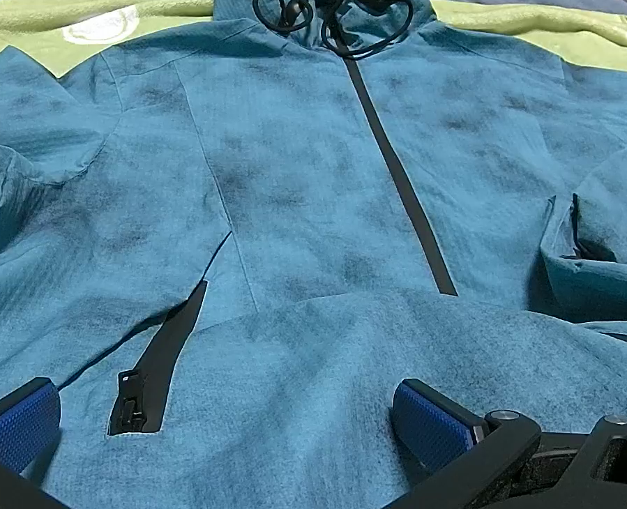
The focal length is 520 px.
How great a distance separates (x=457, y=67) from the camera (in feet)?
1.934

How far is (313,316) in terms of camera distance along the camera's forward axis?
0.238 metres

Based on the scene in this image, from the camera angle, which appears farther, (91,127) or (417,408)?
(91,127)

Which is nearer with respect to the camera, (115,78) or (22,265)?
(22,265)

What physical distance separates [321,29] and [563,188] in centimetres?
35.4

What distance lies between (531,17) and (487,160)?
381 millimetres

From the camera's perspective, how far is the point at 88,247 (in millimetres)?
332

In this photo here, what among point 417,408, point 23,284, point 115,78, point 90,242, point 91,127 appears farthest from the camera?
point 115,78

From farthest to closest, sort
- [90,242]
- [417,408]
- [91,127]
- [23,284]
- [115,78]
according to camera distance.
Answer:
[115,78] > [91,127] > [90,242] > [23,284] > [417,408]

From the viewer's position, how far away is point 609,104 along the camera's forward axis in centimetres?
52.7

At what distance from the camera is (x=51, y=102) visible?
1.386 feet

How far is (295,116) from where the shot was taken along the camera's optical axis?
50.9cm

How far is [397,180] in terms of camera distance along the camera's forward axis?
0.454 m

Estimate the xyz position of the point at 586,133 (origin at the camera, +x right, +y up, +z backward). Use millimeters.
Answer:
(299, 127, -494)

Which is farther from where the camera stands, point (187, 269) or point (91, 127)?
point (91, 127)

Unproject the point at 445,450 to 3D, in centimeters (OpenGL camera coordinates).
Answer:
(3.2, -4.5, -11.4)

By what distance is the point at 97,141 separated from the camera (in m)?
0.414

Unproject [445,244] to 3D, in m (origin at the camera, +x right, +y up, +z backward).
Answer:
(0.103, 0.008, -0.395)

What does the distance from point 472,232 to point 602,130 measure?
0.248 meters

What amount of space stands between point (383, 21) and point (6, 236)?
511 millimetres

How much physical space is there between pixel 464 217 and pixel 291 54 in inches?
12.11

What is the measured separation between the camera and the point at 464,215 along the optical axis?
1.349 feet

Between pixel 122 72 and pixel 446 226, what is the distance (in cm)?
38.5
